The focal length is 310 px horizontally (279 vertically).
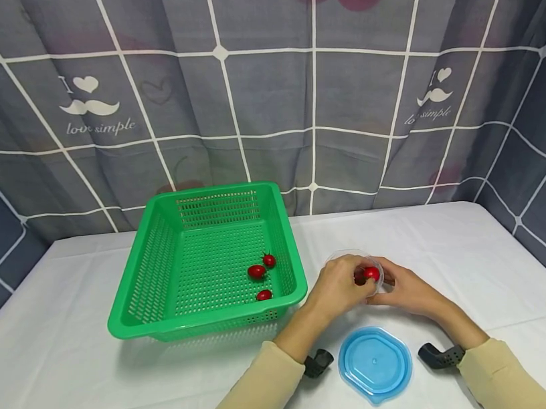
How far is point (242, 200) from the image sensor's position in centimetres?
71.6

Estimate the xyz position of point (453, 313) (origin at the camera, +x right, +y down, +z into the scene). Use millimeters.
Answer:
(268, 181, 435)

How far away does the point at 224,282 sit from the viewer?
1.992 ft

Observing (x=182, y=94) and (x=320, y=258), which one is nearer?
(x=182, y=94)

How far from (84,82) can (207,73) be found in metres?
0.185

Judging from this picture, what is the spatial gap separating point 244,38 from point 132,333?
0.496 meters

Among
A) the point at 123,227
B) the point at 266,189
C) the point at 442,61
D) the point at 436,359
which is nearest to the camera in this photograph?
the point at 436,359

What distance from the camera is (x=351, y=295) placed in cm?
43.1

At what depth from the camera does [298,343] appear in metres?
0.392

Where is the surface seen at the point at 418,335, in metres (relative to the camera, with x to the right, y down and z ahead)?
(0.230, 0.231, 0.470)

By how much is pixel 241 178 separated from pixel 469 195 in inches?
23.05

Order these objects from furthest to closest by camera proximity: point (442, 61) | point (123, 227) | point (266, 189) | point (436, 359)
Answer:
point (123, 227) → point (266, 189) → point (442, 61) → point (436, 359)

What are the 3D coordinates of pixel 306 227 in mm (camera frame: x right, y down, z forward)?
(77, 60, 711)

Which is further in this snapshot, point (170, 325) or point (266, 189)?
point (266, 189)

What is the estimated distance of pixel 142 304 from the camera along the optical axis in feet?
1.663

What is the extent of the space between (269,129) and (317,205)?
0.820 ft

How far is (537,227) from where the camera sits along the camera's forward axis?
54.9 cm

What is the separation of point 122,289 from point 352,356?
355 mm

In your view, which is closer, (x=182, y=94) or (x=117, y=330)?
(x=117, y=330)

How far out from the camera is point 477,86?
1.752 ft

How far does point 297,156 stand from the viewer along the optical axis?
25.97 inches

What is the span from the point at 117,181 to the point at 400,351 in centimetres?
60.5

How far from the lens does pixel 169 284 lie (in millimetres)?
603
